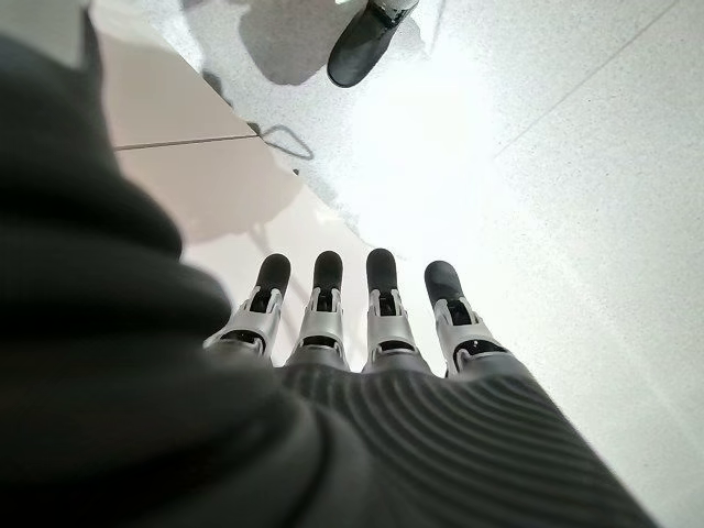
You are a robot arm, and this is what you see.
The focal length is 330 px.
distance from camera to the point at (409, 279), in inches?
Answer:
about 26.2 inches
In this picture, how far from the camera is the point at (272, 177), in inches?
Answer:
about 16.2 inches
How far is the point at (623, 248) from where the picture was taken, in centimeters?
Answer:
about 62.3 centimeters
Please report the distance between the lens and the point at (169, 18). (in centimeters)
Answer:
about 49.7 centimeters
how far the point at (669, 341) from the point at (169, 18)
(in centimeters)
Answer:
about 115.2 centimeters
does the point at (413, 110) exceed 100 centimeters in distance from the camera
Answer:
nope
